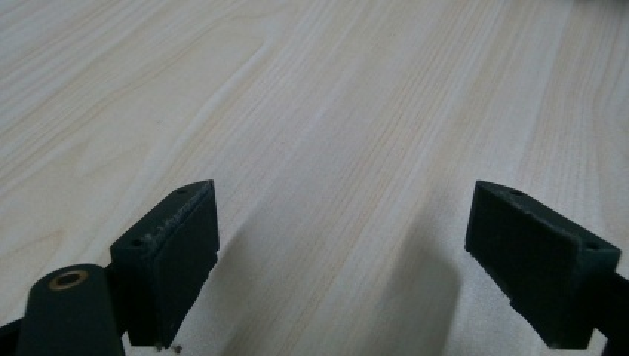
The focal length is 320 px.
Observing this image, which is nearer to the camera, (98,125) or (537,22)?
(98,125)

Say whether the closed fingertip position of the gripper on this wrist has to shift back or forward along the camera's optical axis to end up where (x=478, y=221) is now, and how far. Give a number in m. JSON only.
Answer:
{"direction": "back", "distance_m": 0.025}

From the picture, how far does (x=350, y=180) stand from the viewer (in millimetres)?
122

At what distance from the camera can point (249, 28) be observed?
0.16m

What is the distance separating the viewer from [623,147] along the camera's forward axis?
0.428 ft

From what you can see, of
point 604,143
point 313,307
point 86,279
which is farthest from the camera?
point 604,143

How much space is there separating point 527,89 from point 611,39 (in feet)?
0.20

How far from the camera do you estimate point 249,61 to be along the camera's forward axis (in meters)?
0.15

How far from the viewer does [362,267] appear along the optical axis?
10.8 cm

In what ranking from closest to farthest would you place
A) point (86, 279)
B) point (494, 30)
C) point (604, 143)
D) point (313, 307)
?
point (86, 279) < point (313, 307) < point (604, 143) < point (494, 30)

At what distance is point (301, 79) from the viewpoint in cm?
14.4

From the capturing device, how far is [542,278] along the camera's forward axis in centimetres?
7.0

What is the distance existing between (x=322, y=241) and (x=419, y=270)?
0.03 m

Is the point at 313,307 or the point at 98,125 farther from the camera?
the point at 98,125

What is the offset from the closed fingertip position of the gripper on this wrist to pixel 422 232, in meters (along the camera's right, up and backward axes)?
(0.028, -0.012, 0.000)

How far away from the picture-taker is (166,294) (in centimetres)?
6.7

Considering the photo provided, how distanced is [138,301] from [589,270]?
0.292 feet

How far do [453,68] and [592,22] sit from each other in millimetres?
85

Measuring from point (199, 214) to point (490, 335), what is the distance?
94 millimetres

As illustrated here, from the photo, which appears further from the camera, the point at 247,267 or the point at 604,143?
the point at 604,143

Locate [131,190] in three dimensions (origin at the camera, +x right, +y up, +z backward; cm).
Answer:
(-6.8, -0.5, -11.9)

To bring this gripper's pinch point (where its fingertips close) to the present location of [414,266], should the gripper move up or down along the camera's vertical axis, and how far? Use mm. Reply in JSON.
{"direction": "down", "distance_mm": 22}

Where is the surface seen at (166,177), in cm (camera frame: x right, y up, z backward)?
(-5.6, 0.0, -12.2)

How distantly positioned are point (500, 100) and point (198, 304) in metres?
0.15

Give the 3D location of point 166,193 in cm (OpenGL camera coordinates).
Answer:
(-5.5, -0.6, -11.9)

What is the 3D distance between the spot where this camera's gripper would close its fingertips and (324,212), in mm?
8

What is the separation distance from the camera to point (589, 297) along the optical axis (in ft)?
0.21
